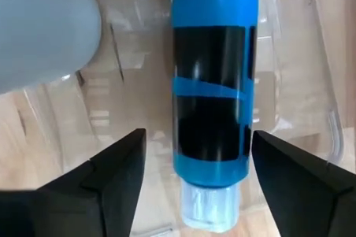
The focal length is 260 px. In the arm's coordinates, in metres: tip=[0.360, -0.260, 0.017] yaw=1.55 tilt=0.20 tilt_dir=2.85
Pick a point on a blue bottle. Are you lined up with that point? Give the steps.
Blue bottle: pixel (212, 95)
Spot straight below the gripper: (199, 139)
Gap right in the image: about 0.003 m
Gap up in the image: about 0.022 m
Image right, in the arm's axes = (cos(yaw), sin(yaw)) = (cos(1.55), sin(1.55)) = (0.021, 1.000)
Image up, in the arm's axes = (-sin(yaw), cos(yaw)) = (-1.000, 0.021)
Move = gap right * image right + gap up * image up = 0.003 * (0.021, 1.000) + 0.022 * (-1.000, 0.021) = (-0.022, 0.003) m
Goal = tip + move = (0.360, -0.260) + (-0.022, 0.003) = (0.338, -0.257) m
Distance to move = sqrt((-0.022)^2 + 0.003^2) = 0.022 m
Lined up (within 0.02 m)? 0.022 >= 0.02, so no
